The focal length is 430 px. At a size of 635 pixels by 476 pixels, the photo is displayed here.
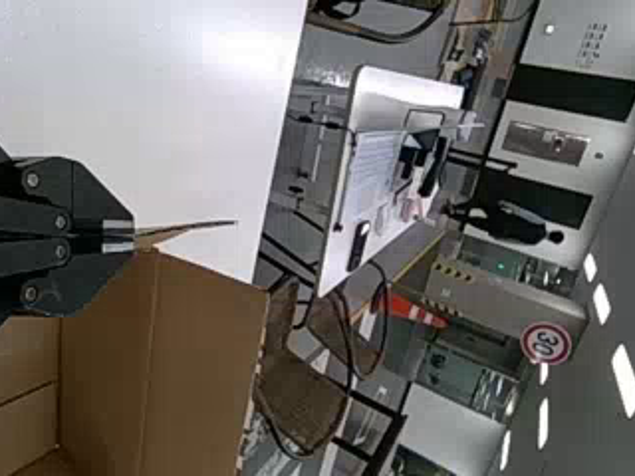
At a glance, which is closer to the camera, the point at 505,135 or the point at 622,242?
the point at 622,242

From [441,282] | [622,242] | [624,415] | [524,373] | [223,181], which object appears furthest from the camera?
[524,373]

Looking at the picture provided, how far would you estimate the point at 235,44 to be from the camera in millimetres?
408

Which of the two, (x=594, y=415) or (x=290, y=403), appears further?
(x=594, y=415)

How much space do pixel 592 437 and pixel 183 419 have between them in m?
6.206

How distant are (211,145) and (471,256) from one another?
29.452 feet

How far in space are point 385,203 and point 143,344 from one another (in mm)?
1197

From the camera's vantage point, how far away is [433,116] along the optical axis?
4.576 feet

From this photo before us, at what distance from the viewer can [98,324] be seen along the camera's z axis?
0.293 m

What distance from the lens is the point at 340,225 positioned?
1.103 m

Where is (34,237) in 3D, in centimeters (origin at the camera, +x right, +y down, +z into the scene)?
(-8.0, 0.0, 11.8)

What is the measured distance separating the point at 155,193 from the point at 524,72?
29.850 feet

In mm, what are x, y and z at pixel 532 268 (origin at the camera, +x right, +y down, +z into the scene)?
(4320, 618, 8716)

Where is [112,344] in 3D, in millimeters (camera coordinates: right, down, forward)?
(-141, 73, 290)

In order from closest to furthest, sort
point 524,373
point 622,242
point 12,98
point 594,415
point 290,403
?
1. point 12,98
2. point 290,403
3. point 594,415
4. point 622,242
5. point 524,373

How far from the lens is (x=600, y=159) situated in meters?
7.855

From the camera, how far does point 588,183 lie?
7.989 metres

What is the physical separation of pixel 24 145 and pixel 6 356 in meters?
0.142

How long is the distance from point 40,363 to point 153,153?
0.611 feet

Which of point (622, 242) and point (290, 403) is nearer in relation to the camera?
point (290, 403)

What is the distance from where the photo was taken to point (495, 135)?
27.344 feet

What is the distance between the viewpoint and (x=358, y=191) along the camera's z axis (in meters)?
1.152

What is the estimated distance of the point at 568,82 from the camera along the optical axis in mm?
7734
